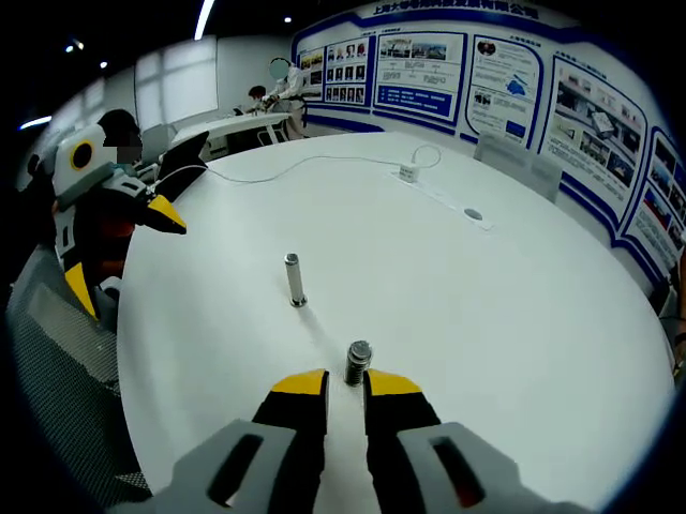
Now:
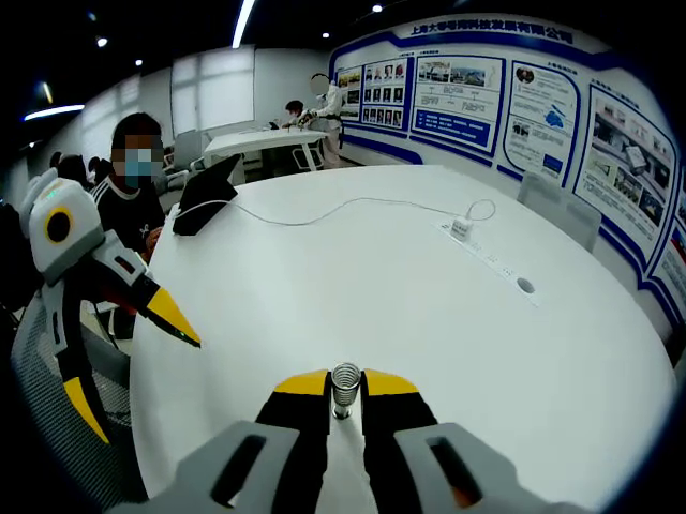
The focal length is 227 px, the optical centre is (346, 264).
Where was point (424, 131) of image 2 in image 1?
[387, 105]
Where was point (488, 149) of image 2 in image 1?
[450, 118]
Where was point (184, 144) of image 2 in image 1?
[151, 139]
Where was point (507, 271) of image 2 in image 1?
[456, 204]
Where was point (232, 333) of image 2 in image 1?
[205, 258]
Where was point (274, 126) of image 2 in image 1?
[239, 112]
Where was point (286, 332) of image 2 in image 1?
[250, 249]
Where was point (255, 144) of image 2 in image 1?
[220, 129]
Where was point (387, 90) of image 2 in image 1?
[349, 69]
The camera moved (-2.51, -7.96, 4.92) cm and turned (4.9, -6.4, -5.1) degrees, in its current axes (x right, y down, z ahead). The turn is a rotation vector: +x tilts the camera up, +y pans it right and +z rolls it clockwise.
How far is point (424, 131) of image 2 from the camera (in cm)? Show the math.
Same point in image 1: (387, 105)
Lens distortion: too large to triangulate
Depth by eye: about 222.6 cm
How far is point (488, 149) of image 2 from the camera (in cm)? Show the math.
Same point in image 1: (450, 118)
Lens distortion: too large to triangulate
Depth by eye: about 163.3 cm
